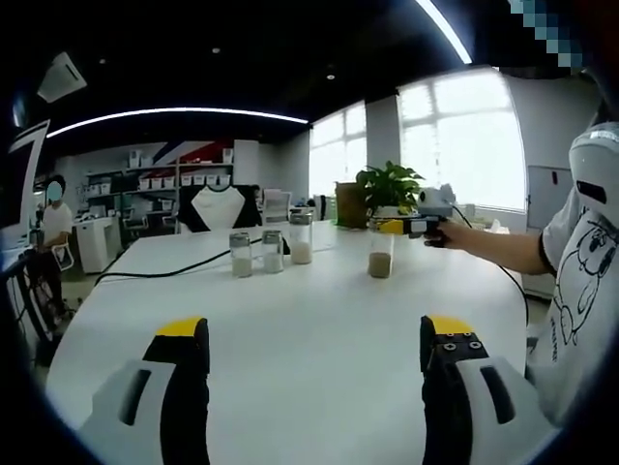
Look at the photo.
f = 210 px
Input: What's the camera's distance to the point at (461, 139)? A rough figure will do.
Output: 1.8 m
Input: Determine the additional camera distance of the point at (344, 157) over the point at (321, 380). A rough figure will do.
Output: 3.4 m
Input: i need the depth for the white table located at (289, 321)
A rough figure will do.
Output: 0.3 m
Input: The point at (220, 287): more than 0.2 m from the lens or not?
Output: Yes
Input: Estimate depth: the point at (271, 192). A rough figure will do.
Output: 3.1 m
Input: How far does the camera sit from the point at (427, 91)? A rough figure will do.
Output: 2.0 m
Input: What's the depth of the point at (432, 126) in this frame? A rough figure will do.
Output: 2.1 m
